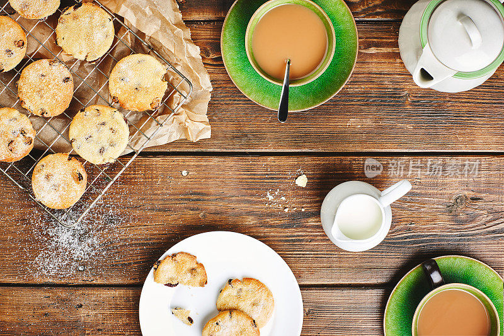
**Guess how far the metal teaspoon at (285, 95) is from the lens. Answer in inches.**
roughly 22.0 in

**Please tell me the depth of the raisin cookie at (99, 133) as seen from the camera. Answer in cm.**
roughly 56.0 cm

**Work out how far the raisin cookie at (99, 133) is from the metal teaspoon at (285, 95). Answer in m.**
roughly 0.206 m

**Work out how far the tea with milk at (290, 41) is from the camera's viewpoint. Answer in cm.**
roughly 56.2 cm

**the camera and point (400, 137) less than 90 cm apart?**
yes

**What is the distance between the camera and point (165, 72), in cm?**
roughly 57.2 cm

